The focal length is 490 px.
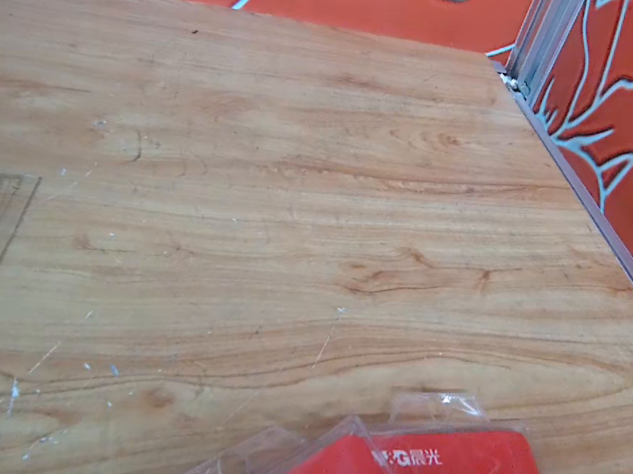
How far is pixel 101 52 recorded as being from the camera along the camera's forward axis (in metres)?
0.35

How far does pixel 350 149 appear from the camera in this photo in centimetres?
32.6

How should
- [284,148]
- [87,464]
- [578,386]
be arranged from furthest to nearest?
[284,148] → [578,386] → [87,464]

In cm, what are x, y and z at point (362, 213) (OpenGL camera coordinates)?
(2.8, 1.3, -28.4)

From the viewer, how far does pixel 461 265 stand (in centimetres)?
26.7

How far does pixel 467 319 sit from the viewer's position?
0.24 meters

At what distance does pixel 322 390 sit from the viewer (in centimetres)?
20.5

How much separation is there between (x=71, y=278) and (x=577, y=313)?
25.0 cm

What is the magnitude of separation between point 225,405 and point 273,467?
1.15 inches

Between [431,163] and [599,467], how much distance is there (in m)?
0.20

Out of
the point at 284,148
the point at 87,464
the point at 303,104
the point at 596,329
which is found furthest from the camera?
the point at 303,104

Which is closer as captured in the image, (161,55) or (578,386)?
(578,386)

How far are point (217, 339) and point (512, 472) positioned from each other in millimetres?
129

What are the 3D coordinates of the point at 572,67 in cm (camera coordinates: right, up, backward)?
(24.6, 15.1, -43.6)

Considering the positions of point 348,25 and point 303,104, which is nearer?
point 303,104

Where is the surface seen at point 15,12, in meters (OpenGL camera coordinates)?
(-0.199, 0.142, -0.367)

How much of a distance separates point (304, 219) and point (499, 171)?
6.13 inches

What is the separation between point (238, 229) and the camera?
0.854 feet

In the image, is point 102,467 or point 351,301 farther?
point 351,301

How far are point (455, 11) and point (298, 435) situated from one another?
461 mm

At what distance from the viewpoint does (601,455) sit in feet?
0.66

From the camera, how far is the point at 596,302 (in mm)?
264

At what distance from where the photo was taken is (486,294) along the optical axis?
0.26 meters
